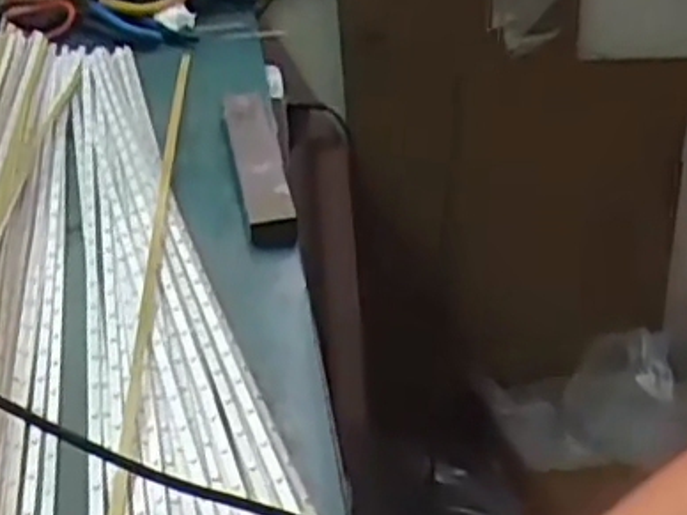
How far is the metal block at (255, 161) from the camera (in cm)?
66.3
